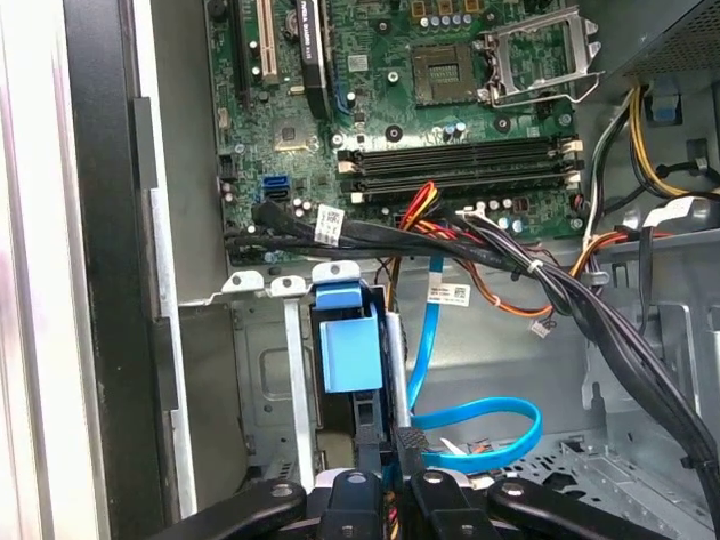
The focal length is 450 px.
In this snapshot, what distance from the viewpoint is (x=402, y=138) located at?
31.0 centimetres

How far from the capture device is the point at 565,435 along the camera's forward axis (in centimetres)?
32.0

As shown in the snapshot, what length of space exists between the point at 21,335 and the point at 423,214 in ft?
0.98

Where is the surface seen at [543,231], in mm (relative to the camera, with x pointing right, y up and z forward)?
(126, 27, 310)

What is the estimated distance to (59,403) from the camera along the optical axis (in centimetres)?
31.9

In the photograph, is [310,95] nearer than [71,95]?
No

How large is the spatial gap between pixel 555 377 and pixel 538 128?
0.576 feet

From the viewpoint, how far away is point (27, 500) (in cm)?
31.7

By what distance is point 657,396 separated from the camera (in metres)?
0.20

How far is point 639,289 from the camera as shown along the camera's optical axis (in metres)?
0.24

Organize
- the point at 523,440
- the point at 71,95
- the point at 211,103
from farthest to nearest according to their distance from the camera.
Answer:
1. the point at 211,103
2. the point at 523,440
3. the point at 71,95

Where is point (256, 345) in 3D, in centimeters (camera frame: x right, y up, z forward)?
(-7.3, -5.3, 31.7)

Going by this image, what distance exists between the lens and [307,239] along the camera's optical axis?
243 mm

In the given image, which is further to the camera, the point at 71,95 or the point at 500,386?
the point at 500,386

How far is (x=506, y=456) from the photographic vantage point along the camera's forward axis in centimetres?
16.4

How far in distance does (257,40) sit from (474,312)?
0.24 meters

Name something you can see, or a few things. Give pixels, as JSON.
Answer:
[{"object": "blue flat disk wire", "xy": [518, 448]}]

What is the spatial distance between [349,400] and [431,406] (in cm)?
17.0
